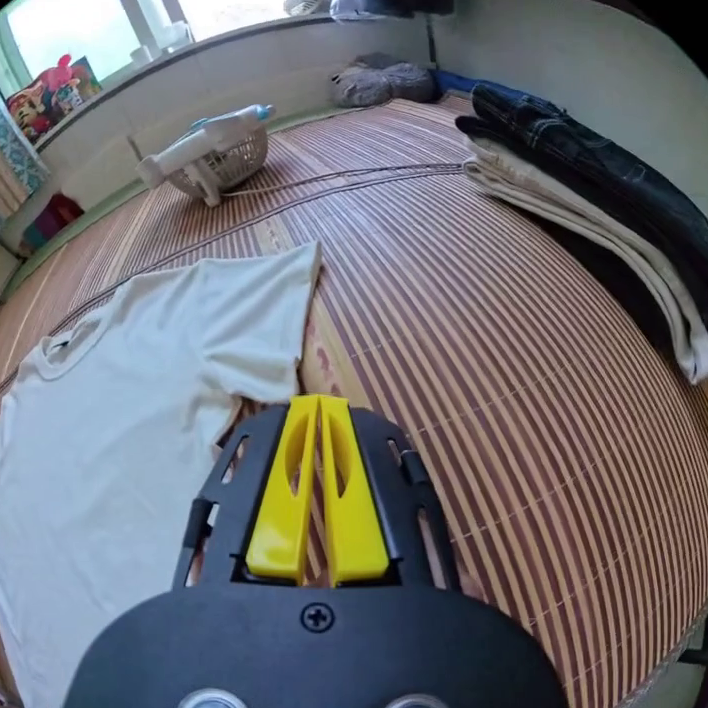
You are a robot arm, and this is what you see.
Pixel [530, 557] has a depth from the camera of 15 centimetres.
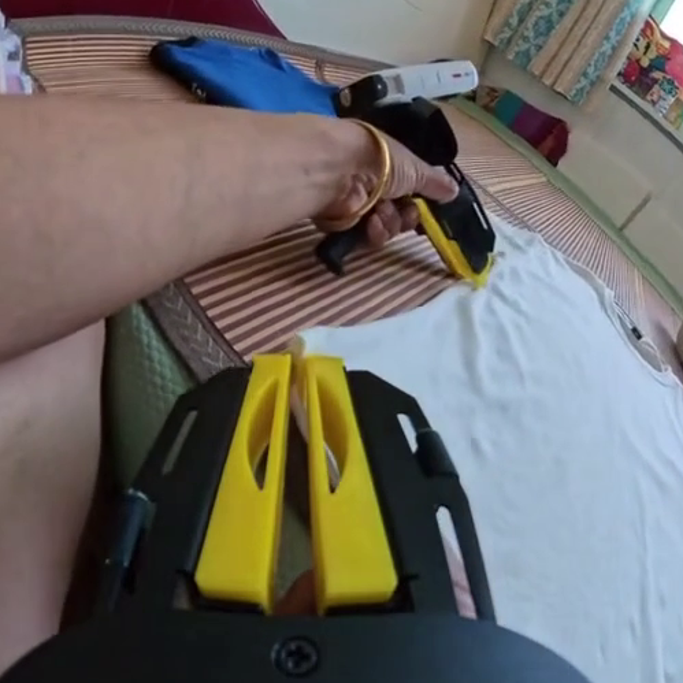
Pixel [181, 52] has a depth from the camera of 58 centimetres.
